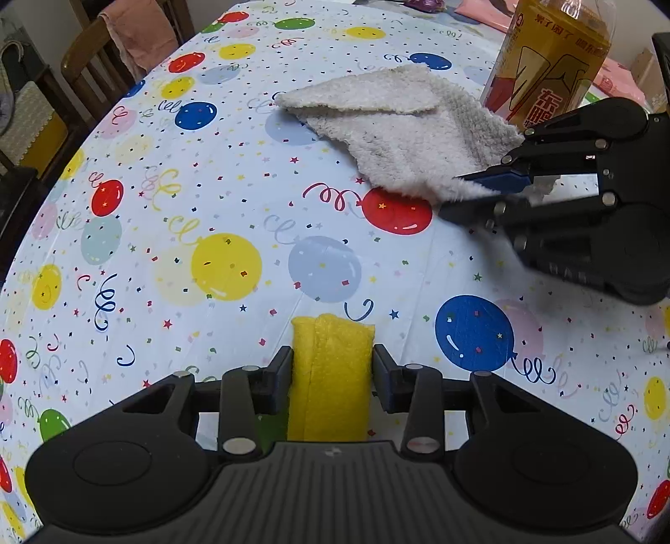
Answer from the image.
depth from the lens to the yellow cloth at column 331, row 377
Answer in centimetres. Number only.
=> 13.9
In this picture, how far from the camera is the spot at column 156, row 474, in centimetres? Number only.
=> 4.5
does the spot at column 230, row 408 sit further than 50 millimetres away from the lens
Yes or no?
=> yes
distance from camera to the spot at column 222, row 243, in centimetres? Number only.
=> 19.2
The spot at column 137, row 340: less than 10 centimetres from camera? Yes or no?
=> no
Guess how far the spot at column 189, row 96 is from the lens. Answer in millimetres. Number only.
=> 247
